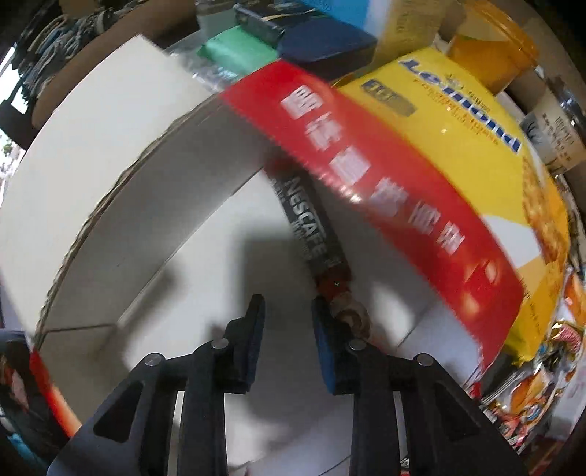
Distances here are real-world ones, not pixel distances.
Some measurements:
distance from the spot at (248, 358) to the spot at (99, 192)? roughly 216 millimeters
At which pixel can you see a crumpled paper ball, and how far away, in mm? not in view
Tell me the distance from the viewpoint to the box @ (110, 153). roughly 170 millimeters
